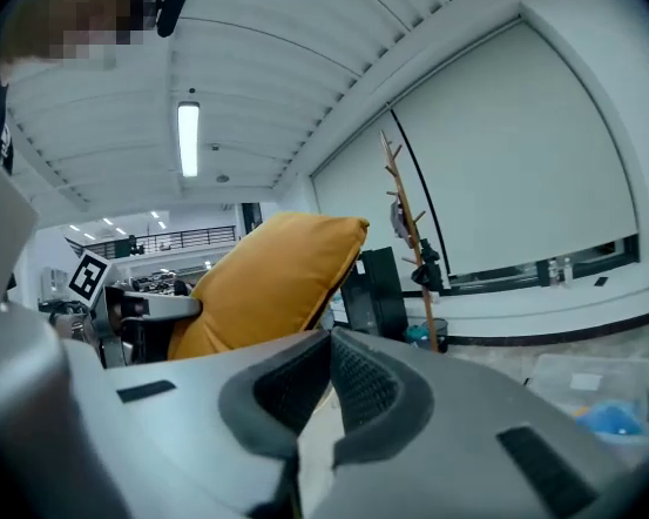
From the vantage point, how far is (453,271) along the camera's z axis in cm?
143.0

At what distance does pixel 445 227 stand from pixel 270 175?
3.027 metres

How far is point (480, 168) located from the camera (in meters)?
1.038

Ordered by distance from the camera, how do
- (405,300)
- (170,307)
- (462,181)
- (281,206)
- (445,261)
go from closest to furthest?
(170,307) → (462,181) → (445,261) → (405,300) → (281,206)

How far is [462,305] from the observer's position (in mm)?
1291

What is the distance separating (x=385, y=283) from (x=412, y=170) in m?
1.162

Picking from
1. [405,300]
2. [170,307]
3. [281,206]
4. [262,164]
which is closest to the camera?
[170,307]

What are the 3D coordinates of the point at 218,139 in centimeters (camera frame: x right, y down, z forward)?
(-137.1, -150.5, 177.9)

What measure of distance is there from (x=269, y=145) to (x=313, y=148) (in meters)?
0.660

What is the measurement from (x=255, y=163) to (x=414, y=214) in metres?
2.530

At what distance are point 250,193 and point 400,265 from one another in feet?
10.270

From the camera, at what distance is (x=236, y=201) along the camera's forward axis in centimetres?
319.0

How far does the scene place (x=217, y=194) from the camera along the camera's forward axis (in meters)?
2.959

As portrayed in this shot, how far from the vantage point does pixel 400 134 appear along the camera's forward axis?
1.510 metres

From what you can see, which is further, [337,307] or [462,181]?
[337,307]

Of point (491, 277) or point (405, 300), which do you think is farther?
point (405, 300)

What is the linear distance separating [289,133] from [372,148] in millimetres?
1178

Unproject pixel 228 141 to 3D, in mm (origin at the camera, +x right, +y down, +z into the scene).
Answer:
(-1289, -1527, 1882)

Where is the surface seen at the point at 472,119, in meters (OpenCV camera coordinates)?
(1.246, -1.156, 0.940)

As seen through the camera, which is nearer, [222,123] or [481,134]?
[481,134]

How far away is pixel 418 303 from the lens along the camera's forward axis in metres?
1.709

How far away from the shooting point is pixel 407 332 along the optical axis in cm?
135.6

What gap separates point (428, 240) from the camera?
1.569 metres
